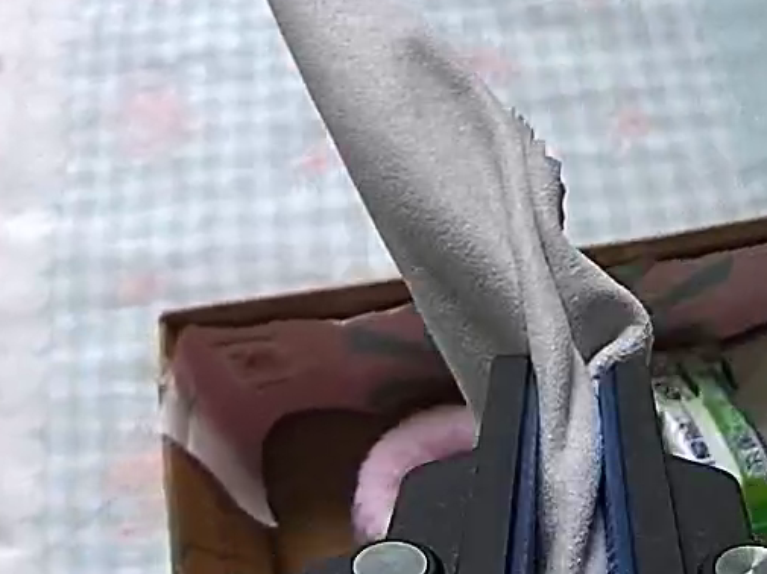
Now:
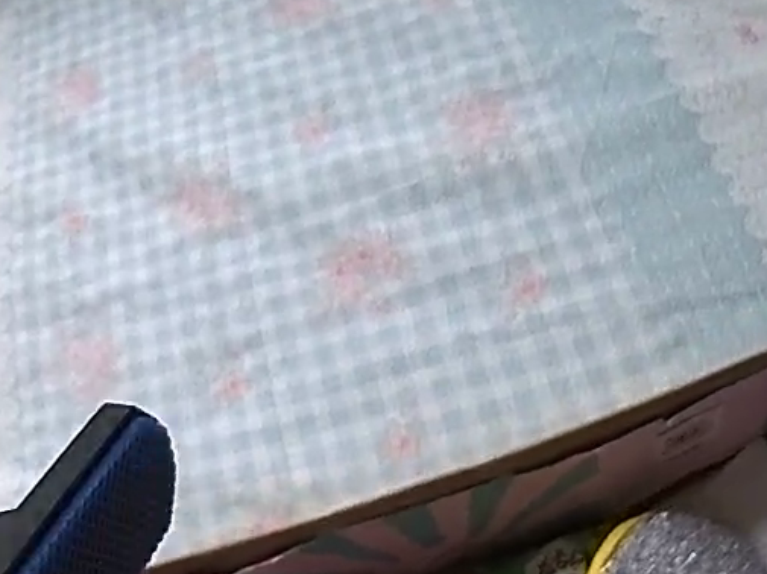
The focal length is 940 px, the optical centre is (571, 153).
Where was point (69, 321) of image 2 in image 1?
[139, 74]
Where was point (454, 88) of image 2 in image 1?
out of view
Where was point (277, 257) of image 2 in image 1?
hidden
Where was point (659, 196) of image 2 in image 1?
out of view
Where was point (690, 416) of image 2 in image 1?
out of view
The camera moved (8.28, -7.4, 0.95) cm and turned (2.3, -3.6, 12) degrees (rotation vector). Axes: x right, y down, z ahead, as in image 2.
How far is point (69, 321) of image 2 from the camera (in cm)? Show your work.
Match in image 1: (139, 74)
Lens distortion: too large to triangulate
Estimated depth ≈ 48.3 cm
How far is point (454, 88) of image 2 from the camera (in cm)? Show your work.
Match in image 1: out of view, so can't triangulate
Estimated depth ≈ 54.3 cm
